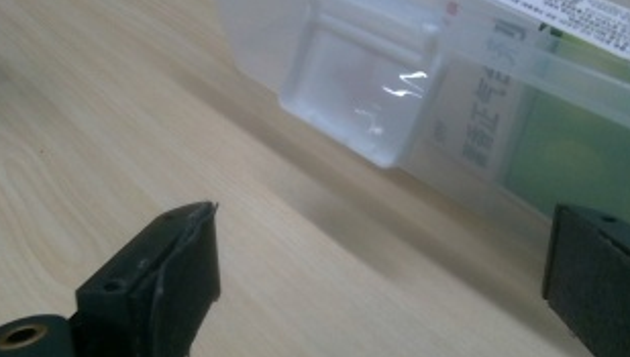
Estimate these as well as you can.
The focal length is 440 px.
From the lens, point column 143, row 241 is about 8.0 centimeters away.
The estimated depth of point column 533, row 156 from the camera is 17.0 centimeters.
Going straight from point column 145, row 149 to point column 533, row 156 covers 21.6 centimeters.
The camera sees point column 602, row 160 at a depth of 14.8 centimeters.
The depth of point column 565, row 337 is 17.7 centimeters.
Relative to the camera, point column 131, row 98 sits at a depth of 30.6 centimeters.
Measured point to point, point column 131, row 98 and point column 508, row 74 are 24.5 centimeters apart.
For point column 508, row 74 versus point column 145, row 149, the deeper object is point column 145, row 149.
